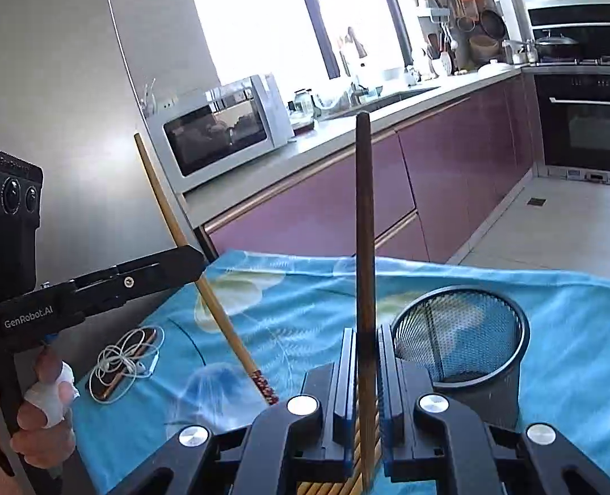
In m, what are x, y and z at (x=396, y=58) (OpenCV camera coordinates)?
(0.585, -1.323, 2.104)

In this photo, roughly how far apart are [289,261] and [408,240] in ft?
2.602

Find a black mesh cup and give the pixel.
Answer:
(459, 331)

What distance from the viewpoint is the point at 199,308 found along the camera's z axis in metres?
0.546

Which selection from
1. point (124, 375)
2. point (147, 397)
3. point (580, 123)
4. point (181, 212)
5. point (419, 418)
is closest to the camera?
point (419, 418)

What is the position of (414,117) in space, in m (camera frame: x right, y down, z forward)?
(0.391, -0.487, 1.182)

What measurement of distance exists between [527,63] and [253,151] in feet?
6.800

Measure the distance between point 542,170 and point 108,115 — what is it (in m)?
2.469

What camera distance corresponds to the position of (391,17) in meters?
1.998

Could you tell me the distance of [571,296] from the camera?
10.62 inches

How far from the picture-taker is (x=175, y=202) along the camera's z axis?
0.667 meters

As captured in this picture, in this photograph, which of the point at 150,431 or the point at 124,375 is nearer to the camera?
the point at 150,431

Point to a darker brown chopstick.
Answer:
(364, 224)

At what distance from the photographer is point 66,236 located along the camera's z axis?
1.746ft

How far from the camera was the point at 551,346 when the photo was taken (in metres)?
0.243

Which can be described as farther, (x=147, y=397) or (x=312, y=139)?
(x=312, y=139)

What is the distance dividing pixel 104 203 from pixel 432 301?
590 mm

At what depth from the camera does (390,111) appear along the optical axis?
113.3 centimetres

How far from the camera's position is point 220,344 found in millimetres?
443
